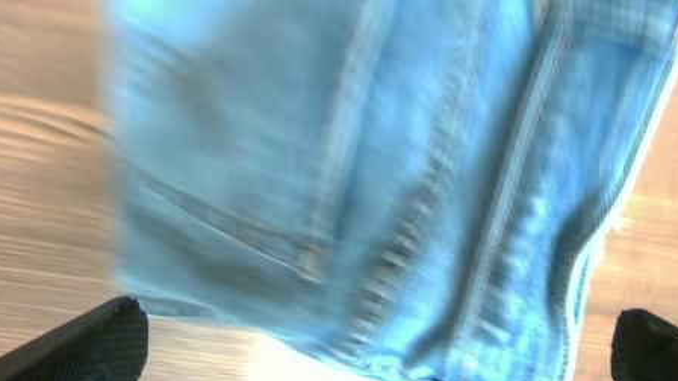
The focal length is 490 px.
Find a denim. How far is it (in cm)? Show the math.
Pixel: (397, 53)
Endpoints: (117, 150), (645, 150)
Size in the image = 645 - 117 = 528 px
Actual size ~ 28.8 cm
Depth = focal length * actual size / size in the image = 490 * 28.8 / 528 = 26.7 cm
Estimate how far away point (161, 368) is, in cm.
28.8
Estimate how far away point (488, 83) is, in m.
0.26
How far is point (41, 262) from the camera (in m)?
0.27
